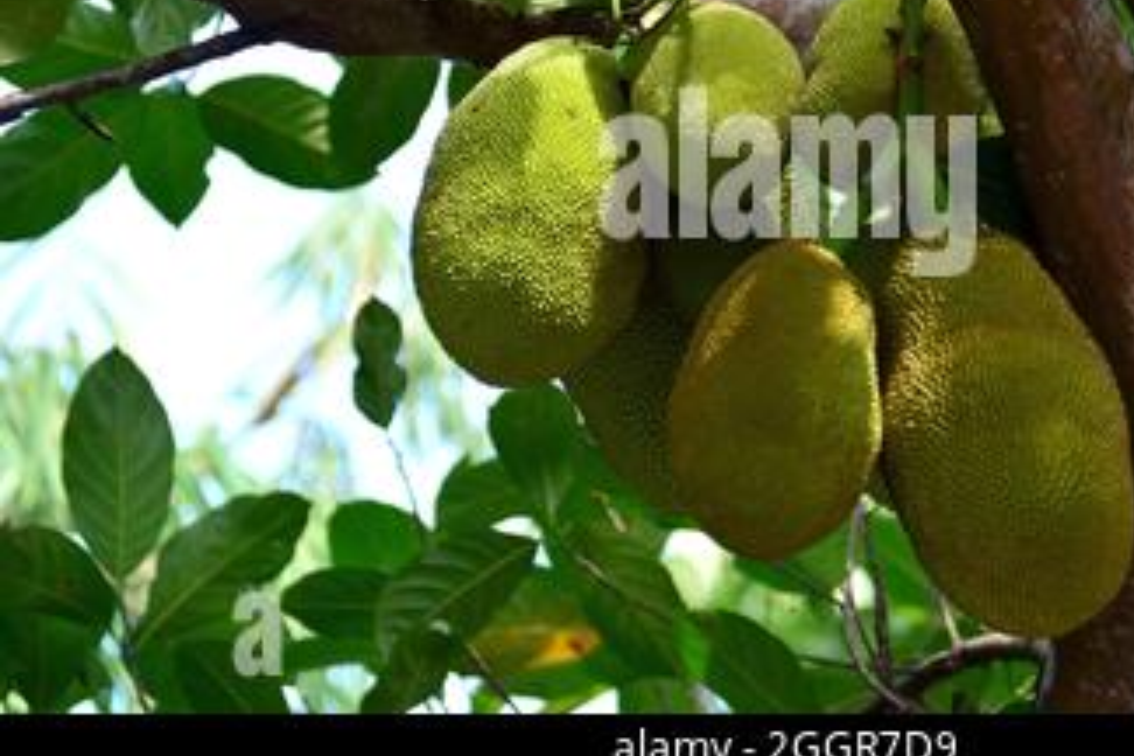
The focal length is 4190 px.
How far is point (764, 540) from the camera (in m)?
3.361
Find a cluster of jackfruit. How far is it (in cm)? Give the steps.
Position in the image: (785, 320)
Endpoints: (456, 110), (1128, 544)
Size in the image = √((1128 - 456)² + (544 - 110)²) = 800 px
Real size ≈ 64.2 cm
Depth = focal length × real size / size in the image = 4190 × 64.2 / 800 = 336.2 cm
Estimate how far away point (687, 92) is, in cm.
348.1
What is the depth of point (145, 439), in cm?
424.7
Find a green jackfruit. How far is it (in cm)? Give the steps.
Position in the image: (1006, 442)
Endpoints: (981, 239), (1058, 635)
Size in the image = √((1058 - 981)² + (635 - 239)²) = 403 px
Real size ≈ 31.8 cm
Depth = focal length × real size / size in the image = 4190 × 31.8 / 403 = 330.6 cm
